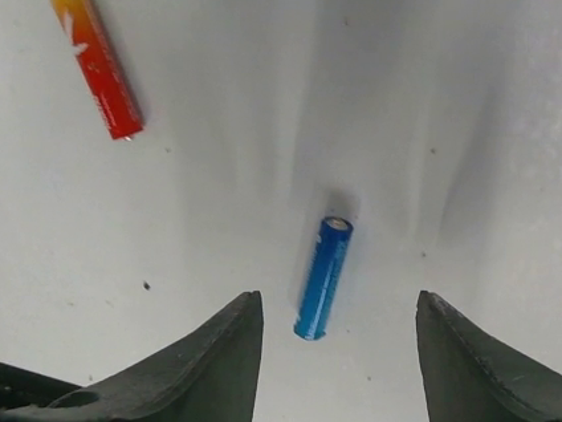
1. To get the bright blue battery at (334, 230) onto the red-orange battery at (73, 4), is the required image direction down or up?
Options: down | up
up
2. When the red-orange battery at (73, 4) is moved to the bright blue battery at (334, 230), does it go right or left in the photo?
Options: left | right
right
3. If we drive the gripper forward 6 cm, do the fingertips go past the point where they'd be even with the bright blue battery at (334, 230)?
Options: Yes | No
Yes
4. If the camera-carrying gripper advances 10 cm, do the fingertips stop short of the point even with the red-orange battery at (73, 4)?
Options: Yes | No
No
